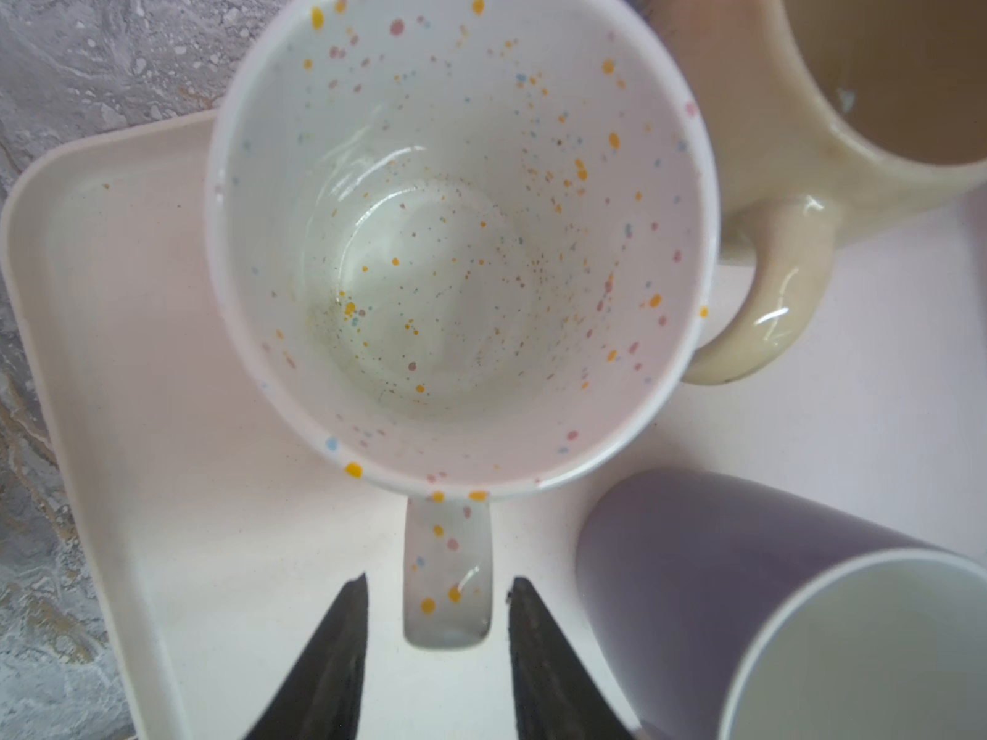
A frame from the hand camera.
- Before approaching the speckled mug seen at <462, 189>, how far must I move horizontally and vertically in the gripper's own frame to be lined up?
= 10 millimeters right / 74 millimeters up
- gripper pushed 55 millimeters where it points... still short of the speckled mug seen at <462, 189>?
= yes
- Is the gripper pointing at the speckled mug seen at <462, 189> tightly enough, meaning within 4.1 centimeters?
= no
